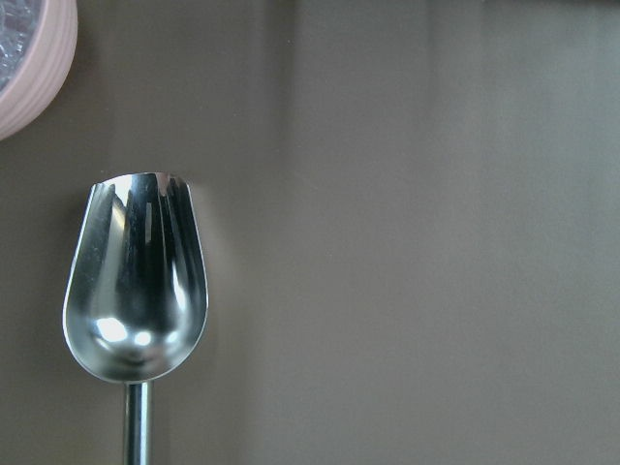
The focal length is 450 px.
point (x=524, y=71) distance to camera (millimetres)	338
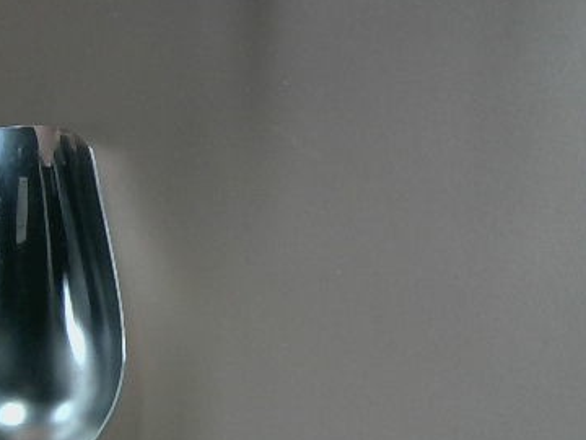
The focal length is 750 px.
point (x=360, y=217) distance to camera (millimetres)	328
